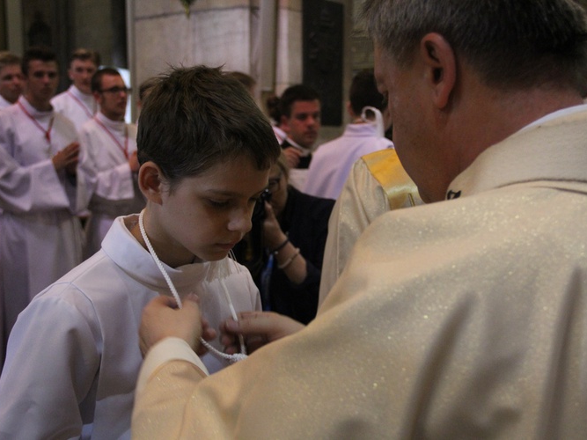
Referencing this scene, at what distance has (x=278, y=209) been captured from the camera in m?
2.98

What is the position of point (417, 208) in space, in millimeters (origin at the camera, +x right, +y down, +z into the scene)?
(163, -16, 879)

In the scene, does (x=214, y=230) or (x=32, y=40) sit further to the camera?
(x=32, y=40)

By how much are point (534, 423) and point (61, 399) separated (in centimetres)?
94

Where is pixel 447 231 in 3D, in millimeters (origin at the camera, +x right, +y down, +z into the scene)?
(194, 14, 844)

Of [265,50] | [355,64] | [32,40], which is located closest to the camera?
[265,50]

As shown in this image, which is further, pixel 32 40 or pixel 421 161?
pixel 32 40

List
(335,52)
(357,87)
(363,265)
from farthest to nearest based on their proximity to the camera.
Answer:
(335,52)
(357,87)
(363,265)

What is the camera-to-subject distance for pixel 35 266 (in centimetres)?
422

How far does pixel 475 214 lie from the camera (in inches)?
33.0

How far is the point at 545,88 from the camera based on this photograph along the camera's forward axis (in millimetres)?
985

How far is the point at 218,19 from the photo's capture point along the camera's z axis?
6413 millimetres

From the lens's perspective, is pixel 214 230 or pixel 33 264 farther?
pixel 33 264

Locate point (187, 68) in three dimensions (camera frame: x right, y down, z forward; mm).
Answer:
(-254, -365, 1615)

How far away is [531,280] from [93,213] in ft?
14.0

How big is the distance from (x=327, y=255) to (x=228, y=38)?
5.09 m

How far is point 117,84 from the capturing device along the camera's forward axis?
5007 mm

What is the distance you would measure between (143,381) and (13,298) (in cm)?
338

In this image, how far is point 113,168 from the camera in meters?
4.80

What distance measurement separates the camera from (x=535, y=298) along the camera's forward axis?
78 cm

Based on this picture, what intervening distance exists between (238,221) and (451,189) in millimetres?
599

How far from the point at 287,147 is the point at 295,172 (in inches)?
7.6

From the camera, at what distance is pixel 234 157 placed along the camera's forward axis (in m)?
1.49
